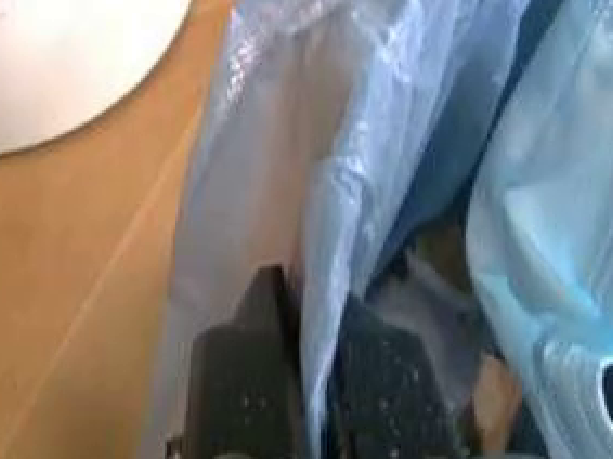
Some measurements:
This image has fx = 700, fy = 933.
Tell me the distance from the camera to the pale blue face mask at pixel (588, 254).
From the viewpoint of this photo, the pale blue face mask at pixel (588, 254) is 176mm away.
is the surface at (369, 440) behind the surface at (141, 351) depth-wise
no
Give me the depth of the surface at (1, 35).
From the lens, the surface at (1, 35) is about 431mm away.
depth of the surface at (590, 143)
Along the camera's viewing axis, the surface at (590, 143) is 177mm out.
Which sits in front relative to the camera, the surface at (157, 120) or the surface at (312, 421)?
Between the surface at (157, 120) and the surface at (312, 421), the lens is nearest to the surface at (312, 421).
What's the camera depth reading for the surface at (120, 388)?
The z-distance from the camera to the surface at (120, 388) is 427mm.
